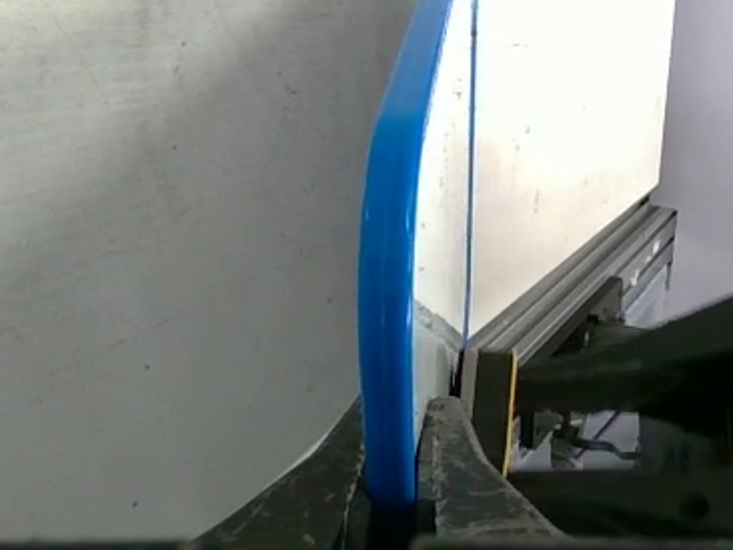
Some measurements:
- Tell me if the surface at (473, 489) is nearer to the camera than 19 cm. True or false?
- true
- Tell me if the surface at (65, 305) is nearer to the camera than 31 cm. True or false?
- true
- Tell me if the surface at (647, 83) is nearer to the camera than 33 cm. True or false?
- false
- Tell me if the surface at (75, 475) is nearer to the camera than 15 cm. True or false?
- false
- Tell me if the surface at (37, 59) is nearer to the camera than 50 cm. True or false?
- true
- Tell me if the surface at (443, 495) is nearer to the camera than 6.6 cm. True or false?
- false
